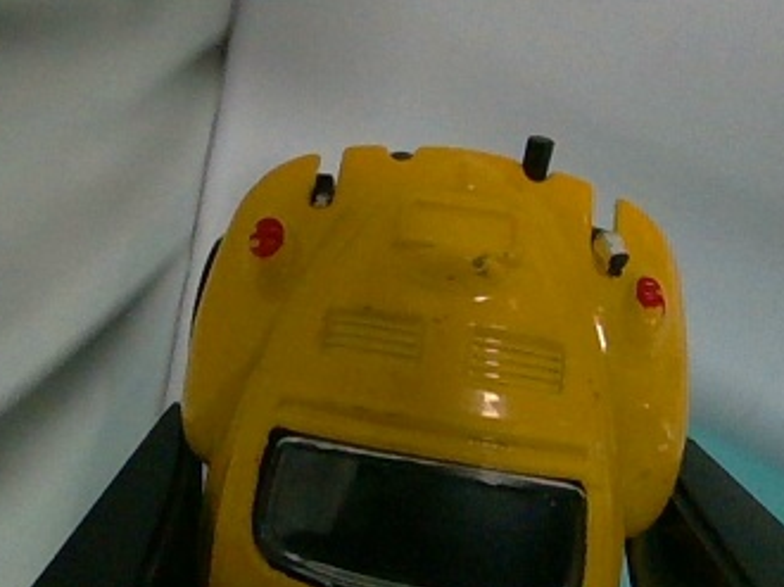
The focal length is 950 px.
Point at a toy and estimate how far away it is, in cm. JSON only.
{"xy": [435, 390], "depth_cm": 7.1}
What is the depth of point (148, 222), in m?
0.313
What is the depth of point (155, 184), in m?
0.311
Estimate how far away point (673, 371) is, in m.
0.077
